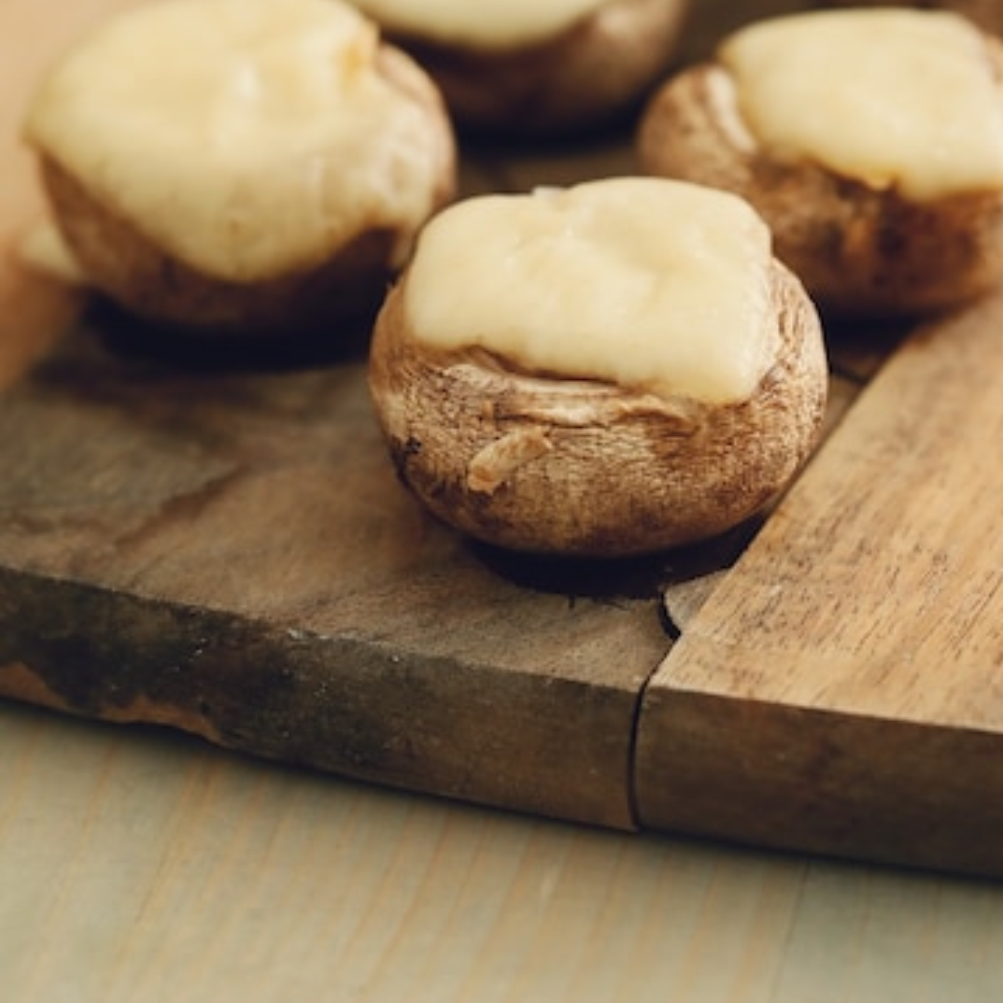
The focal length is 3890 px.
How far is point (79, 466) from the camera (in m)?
0.397
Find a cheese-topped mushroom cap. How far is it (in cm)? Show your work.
Position in the image: (239, 130)
Endpoints: (37, 91), (441, 158)
Span in the image = sqrt((441 - 37)**2 + (158 - 91)**2) = 410 px
True span ~ 4.3 cm
Depth = focal length * true span / span in the image = 3890 * 4.3 / 410 = 40.8 cm
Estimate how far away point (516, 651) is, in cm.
36.8
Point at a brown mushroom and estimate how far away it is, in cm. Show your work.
Position in the image: (600, 368)
Endpoints: (371, 374), (825, 362)
Span in the image = sqrt((825 - 371)**2 + (374 - 362)**2) = 454 px
True span ~ 4.4 cm
Depth = focal length * true span / span in the image = 3890 * 4.4 / 454 = 37.7 cm
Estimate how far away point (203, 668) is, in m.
0.374
